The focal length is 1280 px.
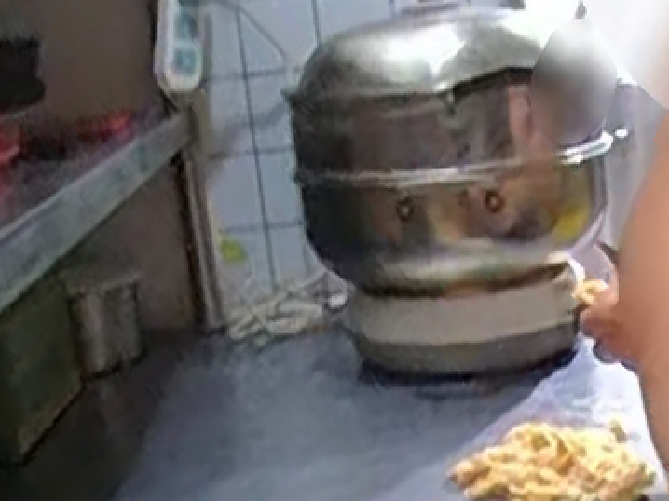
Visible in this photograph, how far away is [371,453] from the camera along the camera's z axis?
121.2 centimetres

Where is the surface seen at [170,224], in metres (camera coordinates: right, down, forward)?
(-0.203, -0.033, 1.598)

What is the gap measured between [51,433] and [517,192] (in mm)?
570

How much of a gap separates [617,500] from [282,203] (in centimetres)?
84.5

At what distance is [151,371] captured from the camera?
155.7cm

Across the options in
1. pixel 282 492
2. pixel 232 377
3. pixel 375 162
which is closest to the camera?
pixel 282 492

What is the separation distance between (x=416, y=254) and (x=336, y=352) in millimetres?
228

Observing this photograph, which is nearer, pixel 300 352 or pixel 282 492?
pixel 282 492

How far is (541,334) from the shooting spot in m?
1.356

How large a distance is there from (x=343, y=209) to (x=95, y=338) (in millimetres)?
358

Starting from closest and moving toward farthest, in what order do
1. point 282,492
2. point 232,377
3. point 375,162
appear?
point 282,492 → point 375,162 → point 232,377

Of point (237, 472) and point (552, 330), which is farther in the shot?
point (552, 330)

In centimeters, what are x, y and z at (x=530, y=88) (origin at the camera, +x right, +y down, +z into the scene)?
(20.2, -16.8, 130.7)

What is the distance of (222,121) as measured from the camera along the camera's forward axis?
1658mm

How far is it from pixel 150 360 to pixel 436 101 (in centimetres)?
49.0

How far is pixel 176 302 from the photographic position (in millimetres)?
1608

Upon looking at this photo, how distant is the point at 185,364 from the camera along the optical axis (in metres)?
1.572

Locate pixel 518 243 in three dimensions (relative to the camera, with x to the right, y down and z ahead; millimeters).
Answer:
(196, -8, 1346)

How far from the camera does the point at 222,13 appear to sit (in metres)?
1.591

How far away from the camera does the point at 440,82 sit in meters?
1.357

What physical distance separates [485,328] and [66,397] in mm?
473

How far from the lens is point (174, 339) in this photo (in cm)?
159.9

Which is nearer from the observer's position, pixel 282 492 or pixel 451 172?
pixel 282 492
